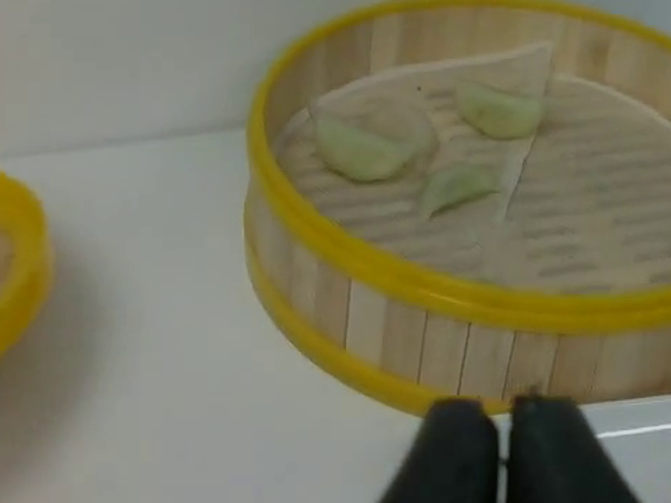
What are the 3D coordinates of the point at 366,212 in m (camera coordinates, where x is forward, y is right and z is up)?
(0.568, 0.014, 0.018)

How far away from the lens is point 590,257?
1.825 feet

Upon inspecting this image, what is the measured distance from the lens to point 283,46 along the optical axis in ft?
2.18

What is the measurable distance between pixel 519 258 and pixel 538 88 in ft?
0.46

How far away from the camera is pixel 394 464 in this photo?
0.51 metres

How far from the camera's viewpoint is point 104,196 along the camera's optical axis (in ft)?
2.08

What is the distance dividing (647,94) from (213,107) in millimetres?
230

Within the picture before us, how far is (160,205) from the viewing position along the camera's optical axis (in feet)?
2.07

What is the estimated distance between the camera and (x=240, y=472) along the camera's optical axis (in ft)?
1.65

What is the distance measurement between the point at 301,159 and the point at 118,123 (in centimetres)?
12.4

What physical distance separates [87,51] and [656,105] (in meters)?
0.29

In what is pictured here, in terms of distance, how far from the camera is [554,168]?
61.3cm

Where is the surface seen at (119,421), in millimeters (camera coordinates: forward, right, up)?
(520, -84, -67)

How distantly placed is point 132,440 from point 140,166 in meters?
0.19

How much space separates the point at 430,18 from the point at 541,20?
6.1 cm

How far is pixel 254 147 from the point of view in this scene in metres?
0.54

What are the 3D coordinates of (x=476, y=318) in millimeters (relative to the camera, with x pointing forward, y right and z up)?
(483, 54, -26)

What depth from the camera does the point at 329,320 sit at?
1.736ft
